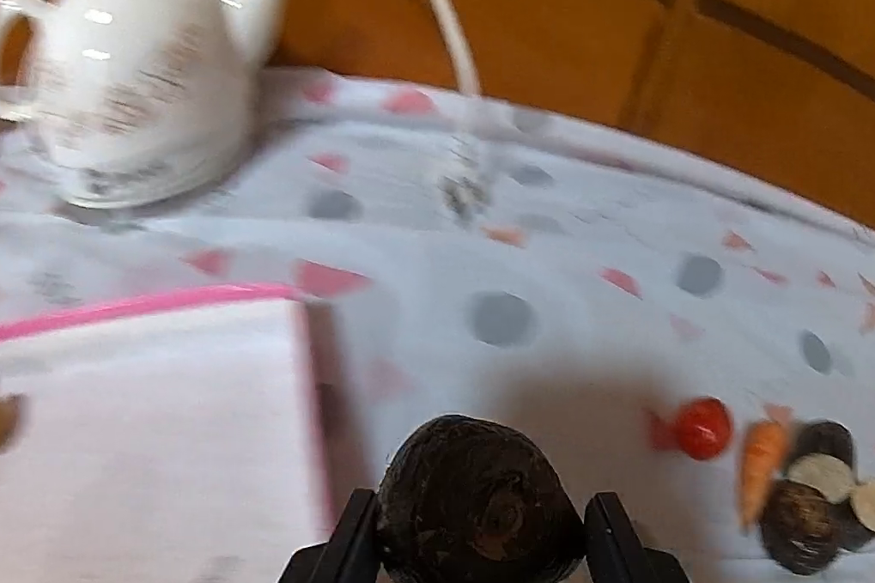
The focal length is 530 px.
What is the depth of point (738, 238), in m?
0.361
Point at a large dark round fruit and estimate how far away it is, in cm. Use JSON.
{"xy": [479, 521], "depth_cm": 9.7}
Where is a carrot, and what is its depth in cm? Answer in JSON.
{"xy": [758, 465], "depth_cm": 21.1}
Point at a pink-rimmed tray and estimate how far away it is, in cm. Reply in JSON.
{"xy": [307, 384], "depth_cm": 17.7}
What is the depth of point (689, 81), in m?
0.344
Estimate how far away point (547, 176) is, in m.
0.356
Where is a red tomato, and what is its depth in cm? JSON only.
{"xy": [704, 428], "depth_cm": 21.1}
